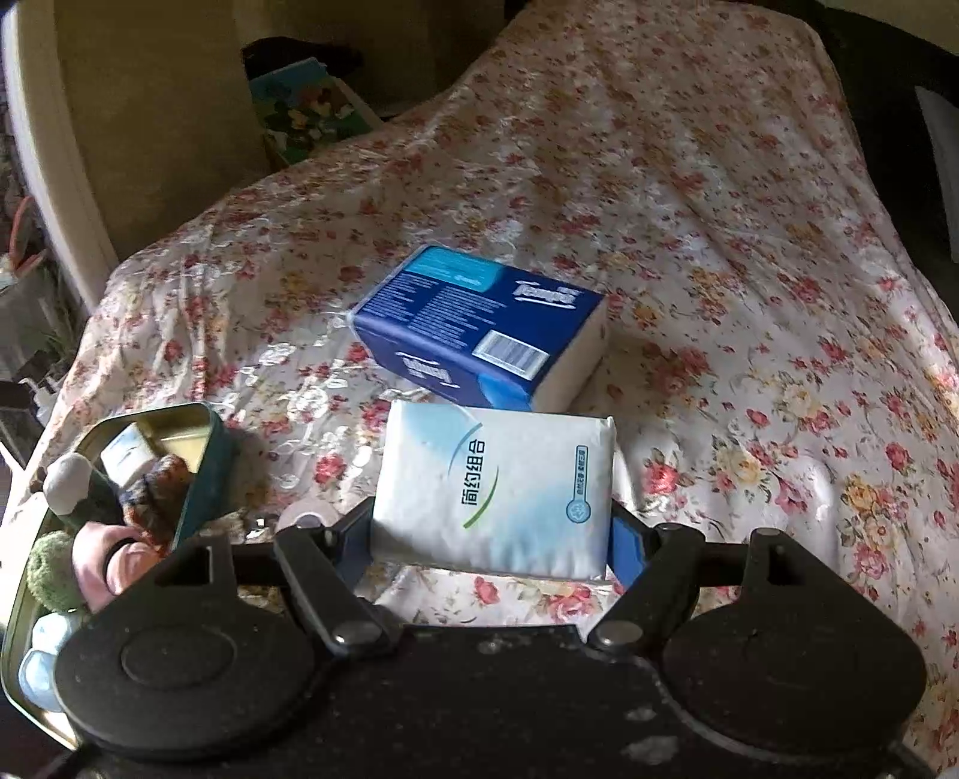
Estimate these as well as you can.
**Question:** Can you tell how far the small white packet at 487,491 is from the camera?
**Answer:** Roughly 4.6 inches.

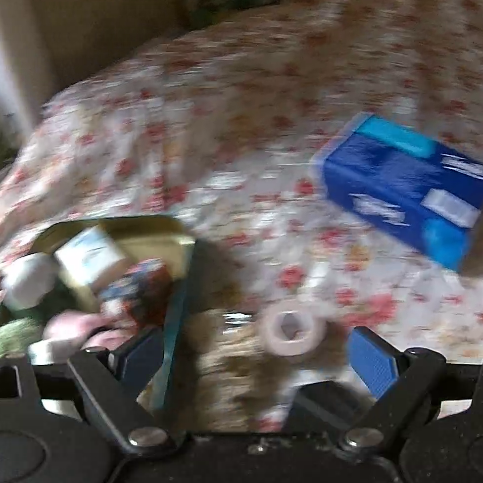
**Question:** Can you tell how far the patterned tape roll at 291,326 is from the camera?
**Answer:** Roughly 11.6 inches.

